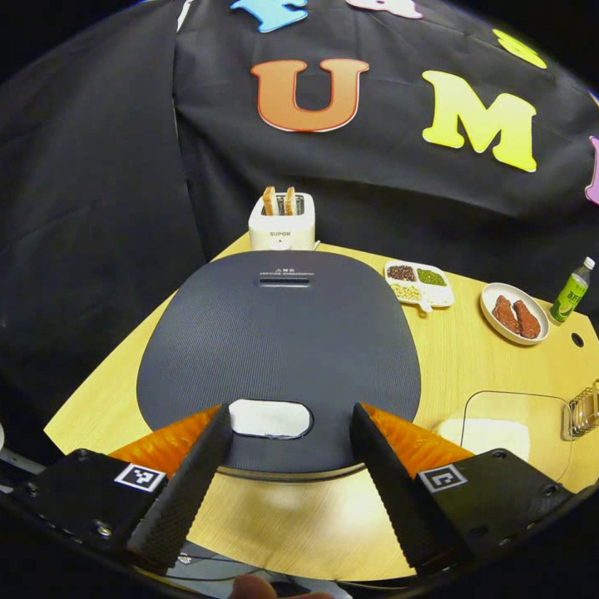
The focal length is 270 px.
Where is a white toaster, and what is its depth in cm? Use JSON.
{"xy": [282, 220], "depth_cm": 41.4}
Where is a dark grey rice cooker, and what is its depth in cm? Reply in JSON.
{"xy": [279, 340], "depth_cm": 19.2}
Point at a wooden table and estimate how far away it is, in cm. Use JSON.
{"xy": [476, 358], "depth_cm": 34.9}
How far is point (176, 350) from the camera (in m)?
0.185
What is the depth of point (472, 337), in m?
0.386
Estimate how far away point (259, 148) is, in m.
0.607
